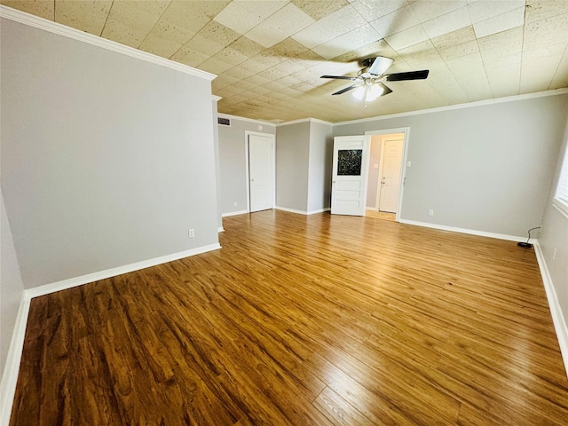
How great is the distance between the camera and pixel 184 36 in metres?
2.16

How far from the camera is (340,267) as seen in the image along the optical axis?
9.50 feet

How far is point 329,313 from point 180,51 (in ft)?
10.2

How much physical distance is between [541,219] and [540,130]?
1.44m

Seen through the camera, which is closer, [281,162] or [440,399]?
[440,399]

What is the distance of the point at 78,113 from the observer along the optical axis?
7.23 feet

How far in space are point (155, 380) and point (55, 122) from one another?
2444mm

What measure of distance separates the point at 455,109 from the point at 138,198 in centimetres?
559

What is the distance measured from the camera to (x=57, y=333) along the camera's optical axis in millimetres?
1721

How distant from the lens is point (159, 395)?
126 centimetres

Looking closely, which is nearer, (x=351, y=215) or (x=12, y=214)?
(x=12, y=214)

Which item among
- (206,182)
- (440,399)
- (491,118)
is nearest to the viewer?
(440,399)

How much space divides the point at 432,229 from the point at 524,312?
2935mm

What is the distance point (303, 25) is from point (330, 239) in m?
3.04

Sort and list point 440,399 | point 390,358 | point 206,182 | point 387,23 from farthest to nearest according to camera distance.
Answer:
point 206,182 > point 387,23 > point 390,358 > point 440,399

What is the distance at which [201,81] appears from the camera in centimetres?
298

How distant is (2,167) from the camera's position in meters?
1.89

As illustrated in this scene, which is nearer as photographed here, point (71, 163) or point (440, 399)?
point (440, 399)

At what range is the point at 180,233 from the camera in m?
3.10

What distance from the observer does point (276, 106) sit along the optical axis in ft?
14.6

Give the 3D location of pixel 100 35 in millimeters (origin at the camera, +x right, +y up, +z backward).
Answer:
(-1785, 1724, -2168)

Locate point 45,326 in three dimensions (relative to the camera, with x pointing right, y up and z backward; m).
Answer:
(-1.91, -0.91, -1.79)

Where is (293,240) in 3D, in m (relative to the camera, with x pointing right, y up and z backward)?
(0.17, -0.48, -3.96)
